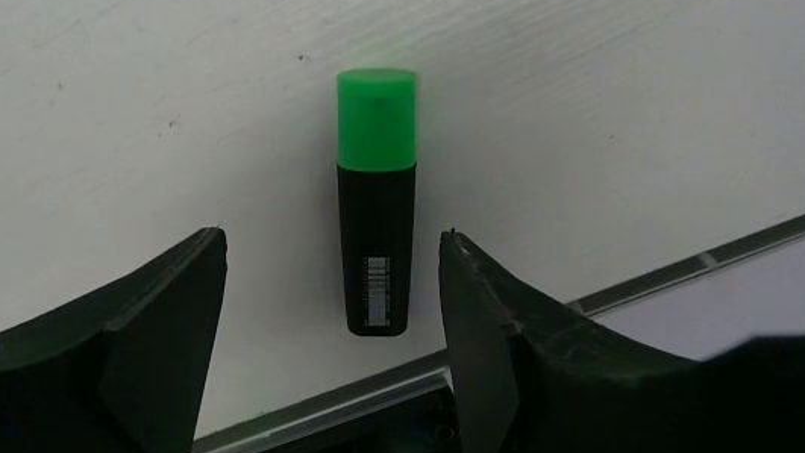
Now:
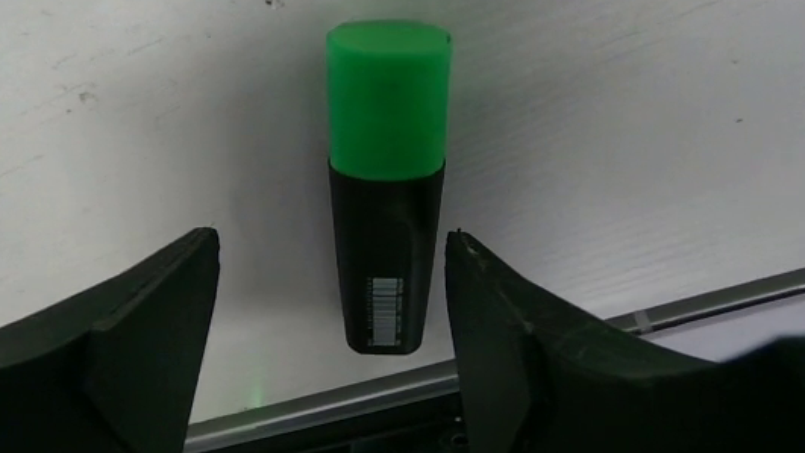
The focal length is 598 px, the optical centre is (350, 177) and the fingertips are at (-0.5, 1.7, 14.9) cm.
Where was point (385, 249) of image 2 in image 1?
[377, 231]
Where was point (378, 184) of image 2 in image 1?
[371, 174]
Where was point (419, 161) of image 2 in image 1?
[399, 157]
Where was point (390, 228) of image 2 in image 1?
[379, 212]
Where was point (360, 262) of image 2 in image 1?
[358, 245]
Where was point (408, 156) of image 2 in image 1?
[391, 153]
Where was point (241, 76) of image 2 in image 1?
[280, 109]
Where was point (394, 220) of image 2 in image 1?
[382, 205]
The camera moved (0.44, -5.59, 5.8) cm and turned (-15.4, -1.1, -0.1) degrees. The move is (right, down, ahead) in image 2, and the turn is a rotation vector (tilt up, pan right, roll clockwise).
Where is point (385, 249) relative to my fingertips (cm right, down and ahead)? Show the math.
Same point in image 1: (377, 231)
Lens distortion: small
Corrected for the turn = (377, 231) rotated by (15.4, 1.1, 0.1) degrees = (389, 69)
Parallax in y = 69 - 249 = -180 px
Pixels from centre = 69 - 177 = -108 px
Depth = (focal length * move down - pixels from centre * move ahead) / parallax = (598 * (-5.59) - (-108) * 5.8) / (-180) = (-3342.82 - (-626.4)) / (-180) = -2716.42 / (-180) = 15.1 cm
Right of the camera = (x - centre x) * depth / focal length = (385 - 350) * 15.1 / 598 = 0.9 cm
Down from the camera = (y - centre y) * depth / focal length = (249 - 177) * 15.1 / 598 = 1.8 cm
Offset = (right, down, depth) - fingertips = (0.9, 1.8, 15.1) - (-0.5, 1.7, 14.9) = (1.4, 0.1, 0.2) cm
Between the fingers? yes
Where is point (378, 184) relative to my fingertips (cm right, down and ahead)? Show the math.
Same point in image 1: (371, 174)
Lens distortion: small
Corrected for the turn = (371, 174) rotated by (15.4, 1.1, 0.1) degrees = (384, 9)
Parallax in y = 9 - 184 = -175 px
Pixels from centre = 9 - 177 = -168 px
Depth = (focal length * move down - pixels from centre * move ahead) / parallax = (598 * (-5.59) - (-168) * 5.8) / (-175) = (-3342.82 - (-974.4)) / (-175) = -2368.42 / (-175) = 13.5 cm
Right of the camera = (x - centre x) * depth / focal length = (378 - 350) * 13.5 / 598 = 0.6 cm
Down from the camera = (y - centre y) * depth / focal length = (184 - 177) * 13.5 / 598 = 0.2 cm
Offset = (right, down, depth) - fingertips = (0.6, 0.2, 13.5) - (-0.5, 1.7, 14.9) = (1.1, -1.5, -1.4) cm
Between the fingers? no
